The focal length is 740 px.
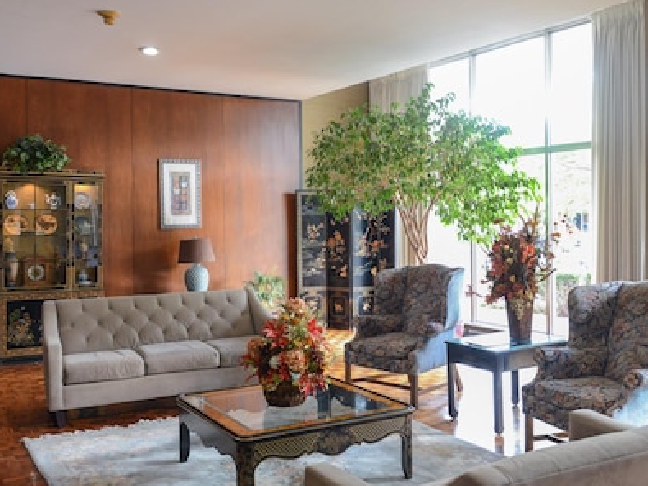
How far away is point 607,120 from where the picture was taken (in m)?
6.37

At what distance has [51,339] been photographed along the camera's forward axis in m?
5.31

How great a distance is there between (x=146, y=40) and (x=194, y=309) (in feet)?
7.57

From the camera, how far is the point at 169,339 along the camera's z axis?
606cm

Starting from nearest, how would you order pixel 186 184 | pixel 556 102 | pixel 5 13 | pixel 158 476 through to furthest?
pixel 158 476 < pixel 5 13 < pixel 556 102 < pixel 186 184

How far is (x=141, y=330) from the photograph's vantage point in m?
6.00

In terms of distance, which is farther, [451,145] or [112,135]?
[112,135]

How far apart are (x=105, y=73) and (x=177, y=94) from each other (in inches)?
43.5

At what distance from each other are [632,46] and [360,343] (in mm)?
3437

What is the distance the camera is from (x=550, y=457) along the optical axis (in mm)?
1728

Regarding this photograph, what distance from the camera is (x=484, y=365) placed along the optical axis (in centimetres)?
481

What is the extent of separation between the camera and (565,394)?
3.99 metres

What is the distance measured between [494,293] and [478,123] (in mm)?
1773

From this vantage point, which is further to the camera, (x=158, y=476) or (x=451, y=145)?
(x=451, y=145)

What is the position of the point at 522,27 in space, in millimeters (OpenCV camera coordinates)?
(1592, -1730, 5804)

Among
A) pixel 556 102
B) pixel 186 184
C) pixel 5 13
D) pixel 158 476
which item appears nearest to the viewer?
pixel 158 476

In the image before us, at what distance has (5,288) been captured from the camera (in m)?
7.34

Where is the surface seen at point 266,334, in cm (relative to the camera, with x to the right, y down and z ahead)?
(-31, 50, 408)

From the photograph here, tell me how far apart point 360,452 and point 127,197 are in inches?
195

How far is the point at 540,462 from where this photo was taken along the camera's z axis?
1.70m

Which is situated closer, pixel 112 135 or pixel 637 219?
pixel 637 219

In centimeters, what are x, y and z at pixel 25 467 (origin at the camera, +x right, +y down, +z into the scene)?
(-171, 128, 434)

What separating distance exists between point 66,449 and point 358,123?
11.7 ft
